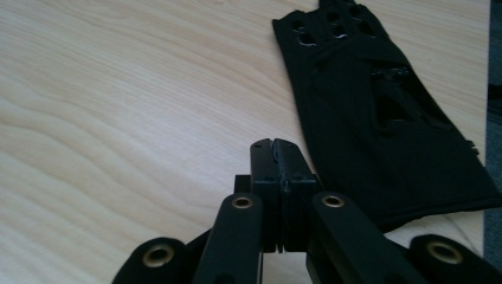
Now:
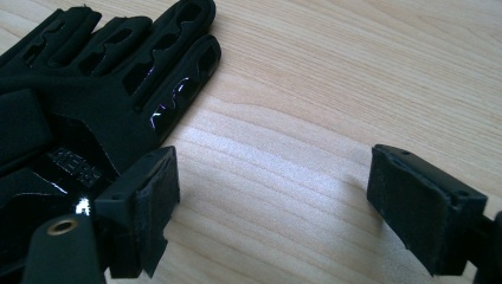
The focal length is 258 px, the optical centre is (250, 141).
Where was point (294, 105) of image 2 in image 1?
hidden
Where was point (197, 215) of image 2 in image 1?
out of view
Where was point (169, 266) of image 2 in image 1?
out of view
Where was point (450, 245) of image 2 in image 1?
on the gripper
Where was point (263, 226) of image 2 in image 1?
out of view
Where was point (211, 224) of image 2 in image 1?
out of view
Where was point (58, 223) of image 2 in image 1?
on the gripper
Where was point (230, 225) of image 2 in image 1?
out of view
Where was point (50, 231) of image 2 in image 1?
on the gripper
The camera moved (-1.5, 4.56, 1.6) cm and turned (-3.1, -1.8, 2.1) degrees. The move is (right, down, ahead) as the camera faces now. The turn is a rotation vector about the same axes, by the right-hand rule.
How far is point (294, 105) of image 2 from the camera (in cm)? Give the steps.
Same point in image 1: hidden, so can't triangulate
Depth ≈ 12.6 cm
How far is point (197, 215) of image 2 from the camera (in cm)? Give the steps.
Same point in image 1: out of view, so can't triangulate
Depth ≈ 10.0 cm
